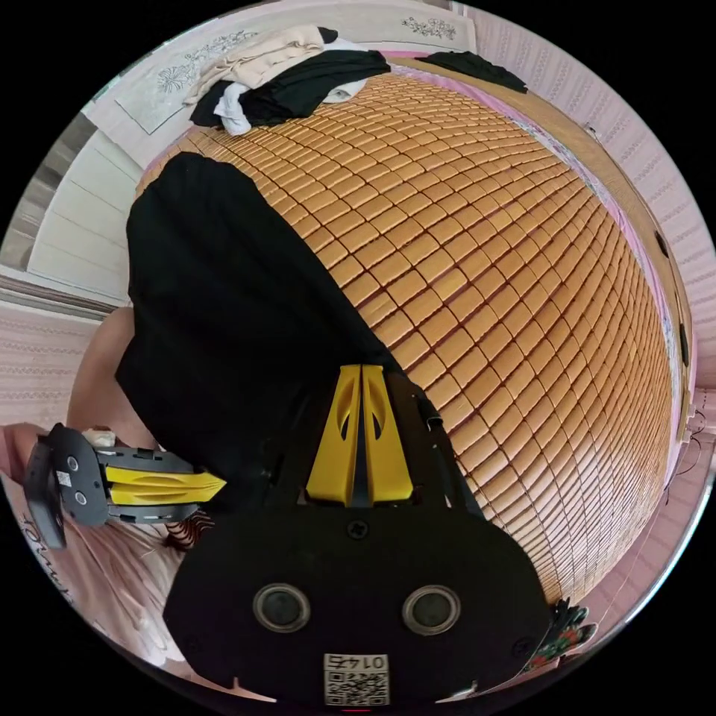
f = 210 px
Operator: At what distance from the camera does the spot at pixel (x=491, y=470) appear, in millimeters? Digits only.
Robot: 192
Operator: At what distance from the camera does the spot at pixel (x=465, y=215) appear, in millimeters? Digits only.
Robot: 212
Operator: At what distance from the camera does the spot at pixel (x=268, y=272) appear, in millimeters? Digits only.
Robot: 191
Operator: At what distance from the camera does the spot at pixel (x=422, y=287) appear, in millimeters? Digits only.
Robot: 213
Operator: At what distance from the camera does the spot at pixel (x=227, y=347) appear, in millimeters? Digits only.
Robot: 190
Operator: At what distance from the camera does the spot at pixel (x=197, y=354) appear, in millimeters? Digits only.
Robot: 185
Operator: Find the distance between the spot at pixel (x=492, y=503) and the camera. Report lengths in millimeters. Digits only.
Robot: 189
